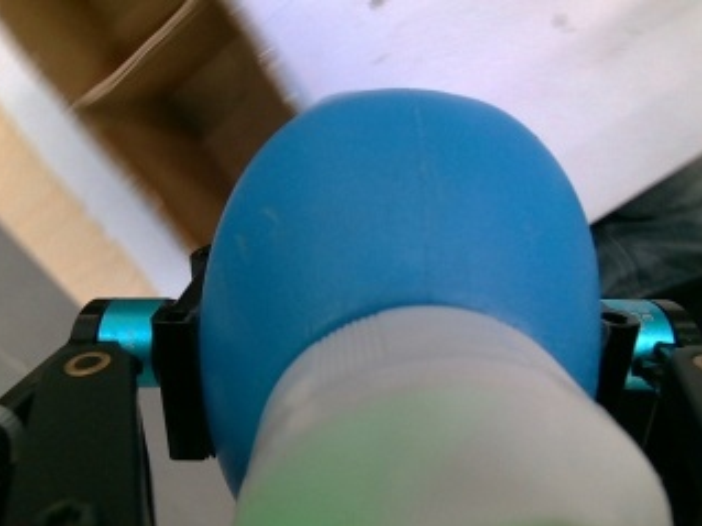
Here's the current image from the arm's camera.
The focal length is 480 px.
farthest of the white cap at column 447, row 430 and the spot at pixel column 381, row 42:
spot at pixel column 381, row 42
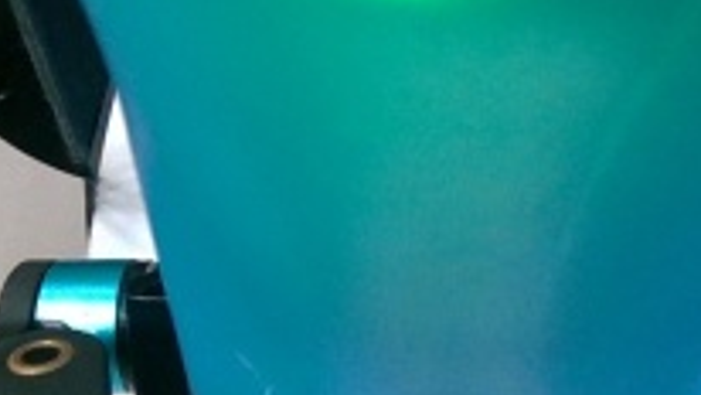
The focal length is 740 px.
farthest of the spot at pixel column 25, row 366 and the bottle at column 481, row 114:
spot at pixel column 25, row 366
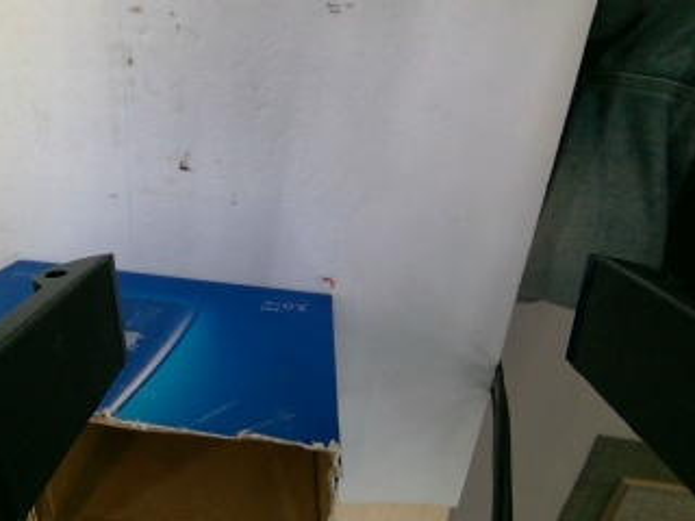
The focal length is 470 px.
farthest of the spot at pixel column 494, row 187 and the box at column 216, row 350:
spot at pixel column 494, row 187
